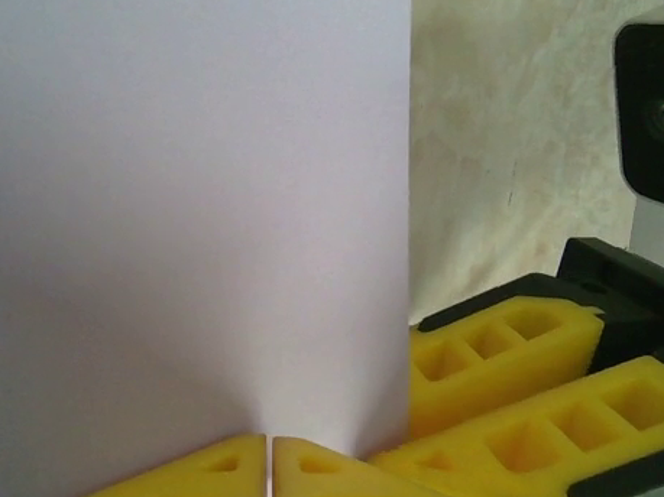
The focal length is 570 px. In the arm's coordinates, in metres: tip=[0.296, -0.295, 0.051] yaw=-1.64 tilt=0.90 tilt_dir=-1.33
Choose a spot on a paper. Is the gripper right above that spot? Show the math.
Paper: pixel (109, 165)
Spot straight below the gripper: (133, 399)
Gap right in the image ~ -0.017 m
Gap up in the image ~ 0.049 m
Image right, in the arm's axes = (cos(yaw), sin(yaw)) = (cos(-1.64), sin(-1.64)) = (-0.069, -0.998)
Image up, in the arm's axes = (-sin(yaw), cos(yaw)) = (0.998, -0.069)
Move = gap right * image right + gap up * image up = -0.017 * (-0.069, -0.998) + 0.049 * (0.998, -0.069) = (0.050, 0.014) m
Target = tip + move = (0.296, -0.295) + (0.050, 0.014) = (0.346, -0.281) m
Distance to move = sqrt(0.050**2 + 0.014**2) = 0.052 m
Lined up (within 0.02 m)? 0.052 >= 0.02, so no
